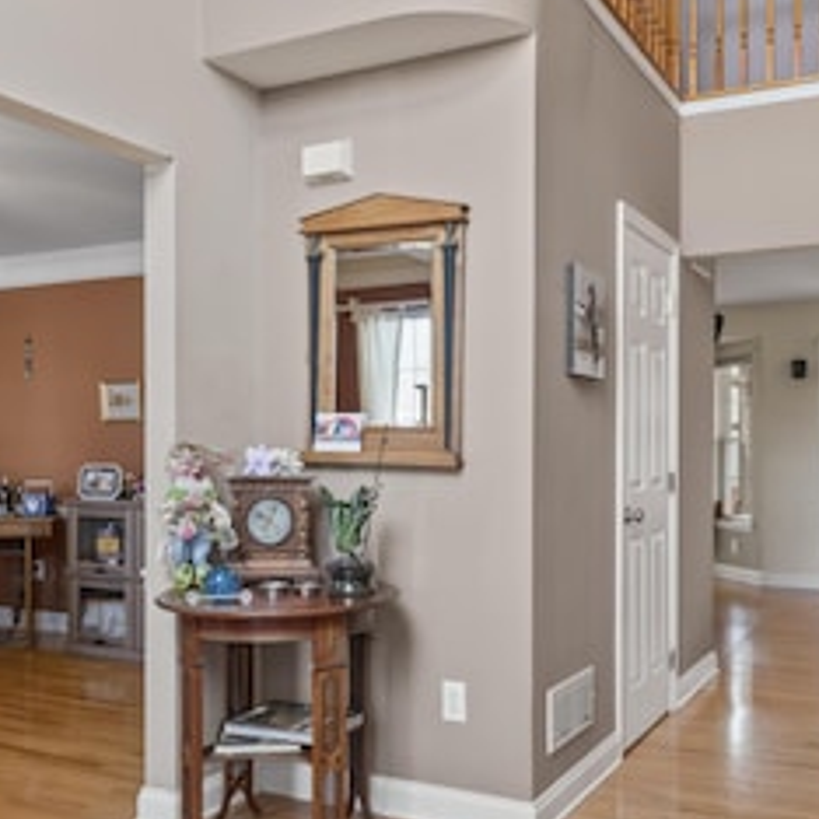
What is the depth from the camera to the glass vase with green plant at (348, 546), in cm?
285.2
